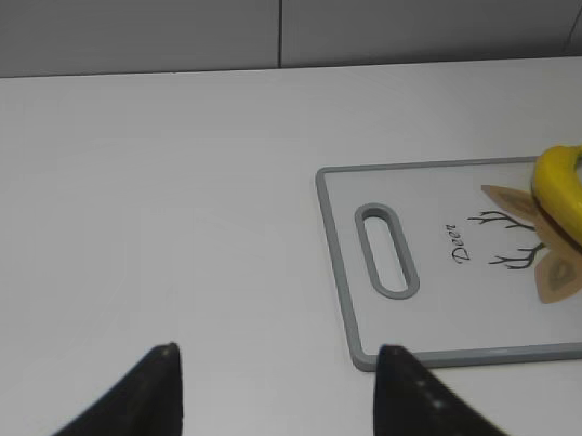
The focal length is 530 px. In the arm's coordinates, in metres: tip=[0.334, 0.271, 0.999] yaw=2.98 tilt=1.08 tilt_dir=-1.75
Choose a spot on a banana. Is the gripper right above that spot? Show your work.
Banana: at (576, 210)
Going straight down, the gripper lands: below the image
Gap right in the image ≈ 0.267 m
Gap up in the image ≈ 0.271 m
Image right, in the arm's axes = (cos(yaw), sin(yaw)) = (cos(2.98), sin(2.98)) = (-0.987, 0.161)
Image up, in the arm's axes = (-sin(yaw), cos(yaw)) = (-0.161, -0.987)
Move = gap right * image right + gap up * image up = 0.267 * (-0.987, 0.161) + 0.271 * (-0.161, -0.987) = (-0.307, -0.224) m
New position = tip + move = (0.334, 0.271) + (-0.307, -0.224) = (0.027, 0.047) m
Length of the move = sqrt((-0.307)^2 + (-0.224)^2) = 0.380 m
Lined up (within 0.02 m)? 0.380 >= 0.02, so no
